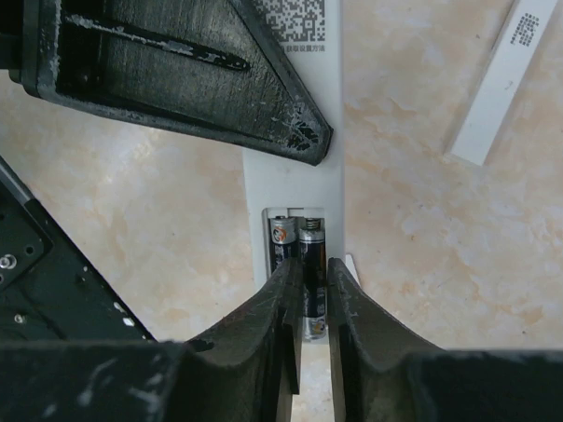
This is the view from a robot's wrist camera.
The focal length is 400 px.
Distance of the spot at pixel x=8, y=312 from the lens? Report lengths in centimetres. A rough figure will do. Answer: It's 40 cm away.
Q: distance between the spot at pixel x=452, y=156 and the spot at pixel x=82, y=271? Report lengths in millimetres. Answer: Looks like 352 mm.
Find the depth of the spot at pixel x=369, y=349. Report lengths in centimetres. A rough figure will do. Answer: Approximately 7 cm.
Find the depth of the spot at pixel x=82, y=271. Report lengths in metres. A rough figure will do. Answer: It's about 0.39 m away.
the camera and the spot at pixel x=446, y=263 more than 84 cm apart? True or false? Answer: false
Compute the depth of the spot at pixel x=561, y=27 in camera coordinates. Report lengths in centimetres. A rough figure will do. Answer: That's 32 cm.
